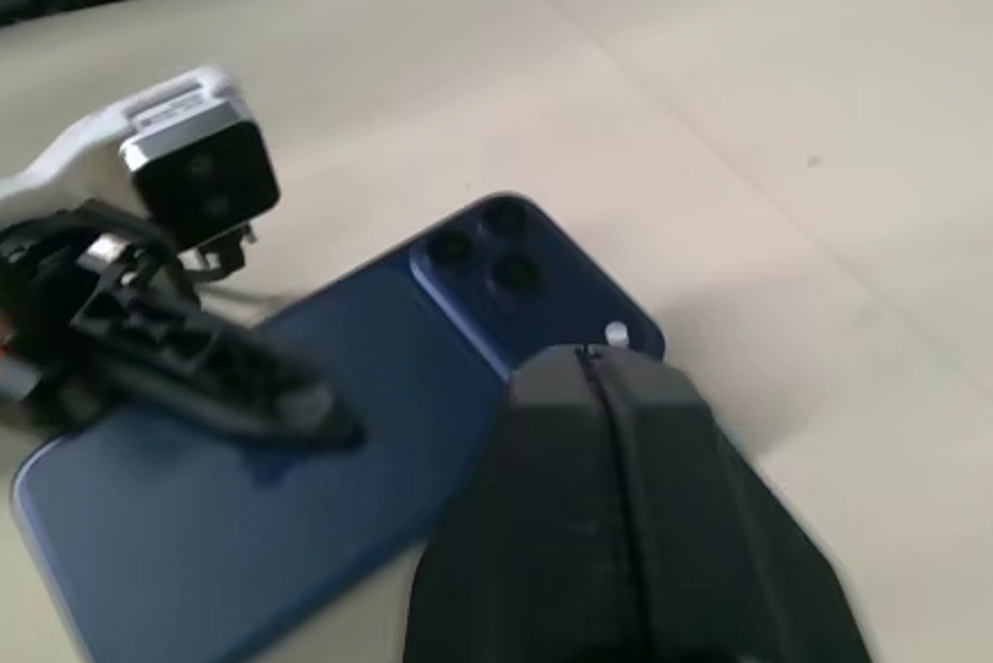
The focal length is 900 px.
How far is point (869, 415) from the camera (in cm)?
27.0
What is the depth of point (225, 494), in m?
0.200
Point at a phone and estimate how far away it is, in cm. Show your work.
Pixel: (168, 492)
Endpoints: (58, 605), (619, 287)
Span in pixels = √((619 - 58)² + (605 - 287)²) = 645 px
Real span ≈ 15.1 cm
Distance = focal length × real span / span in pixels = 900 × 15.1 / 645 = 21.1 cm
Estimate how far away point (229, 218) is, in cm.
25.7
